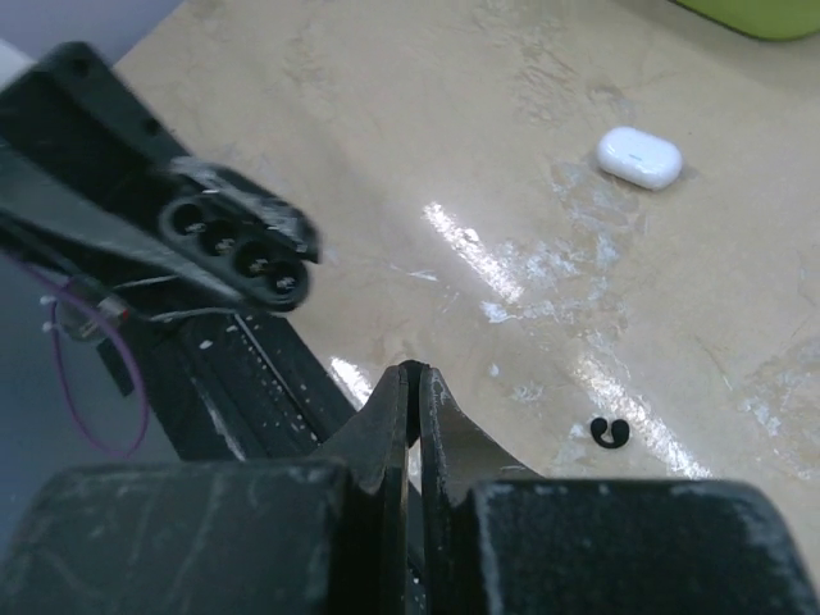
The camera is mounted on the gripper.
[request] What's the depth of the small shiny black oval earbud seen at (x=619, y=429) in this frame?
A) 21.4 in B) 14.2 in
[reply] B
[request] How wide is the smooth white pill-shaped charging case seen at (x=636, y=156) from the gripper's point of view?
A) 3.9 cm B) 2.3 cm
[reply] A
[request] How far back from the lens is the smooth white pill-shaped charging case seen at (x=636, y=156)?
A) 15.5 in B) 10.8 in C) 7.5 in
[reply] A
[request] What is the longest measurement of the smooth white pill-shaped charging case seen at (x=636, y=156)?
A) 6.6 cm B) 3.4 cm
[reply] A
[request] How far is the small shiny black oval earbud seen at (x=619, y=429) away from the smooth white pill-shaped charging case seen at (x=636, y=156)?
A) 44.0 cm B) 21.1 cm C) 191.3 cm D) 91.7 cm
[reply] B
